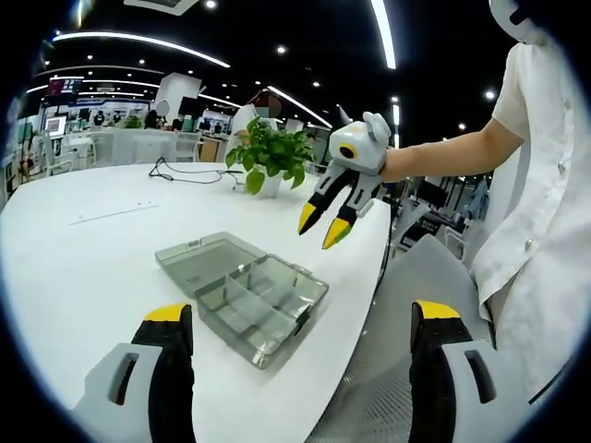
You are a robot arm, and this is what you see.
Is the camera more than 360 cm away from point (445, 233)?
Nope
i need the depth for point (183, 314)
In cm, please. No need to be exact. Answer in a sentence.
From the viewpoint of this photo, point (183, 314) is 8 cm away.
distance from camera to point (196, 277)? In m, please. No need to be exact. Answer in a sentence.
The distance from the camera to point (196, 277) is 0.24 m.
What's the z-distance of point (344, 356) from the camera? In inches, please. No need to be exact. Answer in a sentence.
Along the camera's viewing axis, point (344, 356) is 8 in out.
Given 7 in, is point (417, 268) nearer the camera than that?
Nope
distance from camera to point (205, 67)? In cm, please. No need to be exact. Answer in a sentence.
The distance from the camera to point (205, 67) is 345 cm.
